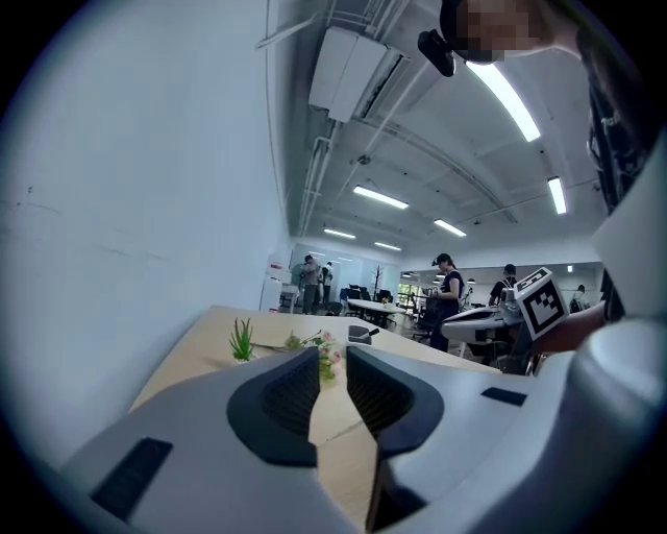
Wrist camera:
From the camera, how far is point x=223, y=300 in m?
1.00 m
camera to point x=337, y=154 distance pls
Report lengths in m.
2.88 m
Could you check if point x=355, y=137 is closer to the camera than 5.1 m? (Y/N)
Y
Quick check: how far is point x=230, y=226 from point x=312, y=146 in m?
2.64 m
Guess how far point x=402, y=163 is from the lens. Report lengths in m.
2.80 m
